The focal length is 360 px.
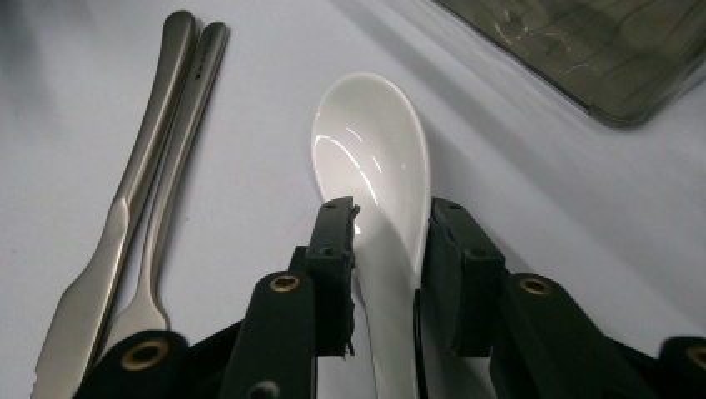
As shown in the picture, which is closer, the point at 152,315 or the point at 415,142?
the point at 415,142

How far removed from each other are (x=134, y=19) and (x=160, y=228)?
0.439ft

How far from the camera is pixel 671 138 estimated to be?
0.111m

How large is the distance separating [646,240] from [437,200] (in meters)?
0.063

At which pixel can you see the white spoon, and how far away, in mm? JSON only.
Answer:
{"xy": [375, 158], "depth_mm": 100}

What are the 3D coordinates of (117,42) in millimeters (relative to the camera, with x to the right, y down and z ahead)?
(-123, -83, 188)

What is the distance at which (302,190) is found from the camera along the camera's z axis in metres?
0.125

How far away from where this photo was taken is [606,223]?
104mm

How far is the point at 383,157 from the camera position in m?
0.098

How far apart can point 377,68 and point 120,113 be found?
119mm

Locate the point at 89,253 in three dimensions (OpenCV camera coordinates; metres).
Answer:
(-0.100, 0.021, 0.137)

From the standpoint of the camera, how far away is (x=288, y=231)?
0.124 metres

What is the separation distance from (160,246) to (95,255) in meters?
0.026

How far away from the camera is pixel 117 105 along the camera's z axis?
16.8cm

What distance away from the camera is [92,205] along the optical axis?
0.146 m

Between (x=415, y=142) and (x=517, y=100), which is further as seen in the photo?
(x=517, y=100)

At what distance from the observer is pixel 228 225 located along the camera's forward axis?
5.10 inches

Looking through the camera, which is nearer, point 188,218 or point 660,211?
point 660,211
